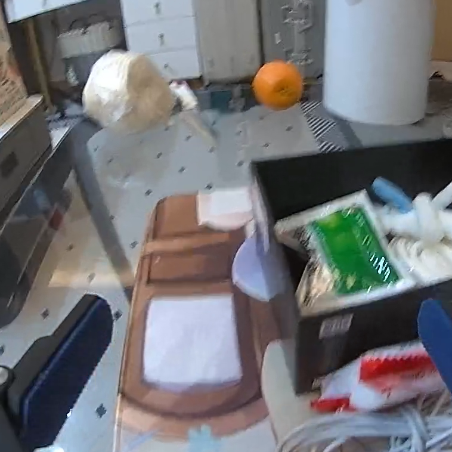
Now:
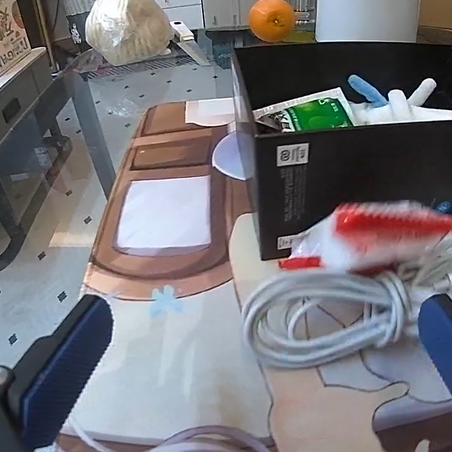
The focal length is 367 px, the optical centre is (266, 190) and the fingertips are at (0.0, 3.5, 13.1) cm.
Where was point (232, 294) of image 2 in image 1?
[270, 432]
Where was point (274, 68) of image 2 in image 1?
[294, 173]
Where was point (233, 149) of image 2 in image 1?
[253, 261]
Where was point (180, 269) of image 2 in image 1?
[214, 406]
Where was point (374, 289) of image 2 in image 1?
[396, 423]
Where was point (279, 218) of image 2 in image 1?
[315, 368]
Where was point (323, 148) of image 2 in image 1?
[363, 316]
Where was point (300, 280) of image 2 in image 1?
[330, 422]
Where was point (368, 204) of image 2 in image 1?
[392, 348]
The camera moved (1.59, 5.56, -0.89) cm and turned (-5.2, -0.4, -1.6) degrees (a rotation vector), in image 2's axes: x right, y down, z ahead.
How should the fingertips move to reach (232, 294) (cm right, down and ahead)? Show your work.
Same point in image 1: (270, 432)
Lens distortion: too large to triangulate
Depth by eye ≈ 17.2 cm
Right of the camera = (x - centre x) × depth / focal length = (232 - 266) × 17.2 / 367 = -1.6 cm
Down from the camera = (y - centre y) × depth / focal length = (294 - 190) × 17.2 / 367 = 4.9 cm
Offset = (right, down, depth) - fingertips = (-1.6, 4.9, 17.2) - (0.0, 3.5, 13.1) = (-1.6, 1.4, 4.1) cm
Would the fingertips close on that exact spot? no
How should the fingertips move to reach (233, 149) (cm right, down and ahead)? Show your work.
Same point in image 1: (253, 261)
Lens distortion: small
Corrected for the turn = (253, 261) rotated by (5.2, 0.4, 1.6) degrees = (254, 227)
Disparity in y = 227 - 149 = 78 px
Pixels from centre = 227 - 190 = 37 px
Depth = (focal length × move down - pixels from centre × move ahead) / disparity = (367 × 5.56 - 37 × (-0.89)) / 78 = (2040.52 - (-32.93)) / 78 = 2073.45 / 78 = 26.6 cm
Right of the camera = (x - centre x) × depth / focal length = (233 - 266) × 26.6 / 367 = -2.4 cm
Down from the camera = (y - centre y) × depth / focal length = (149 - 190) × 26.6 / 367 = -3.0 cm
Offset = (right, down, depth) - fingertips = (-2.4, -3.0, 26.6) - (0.0, 3.5, 13.1) = (-2.4, -6.5, 13.5) cm
Would the fingertips close on that exact spot? no
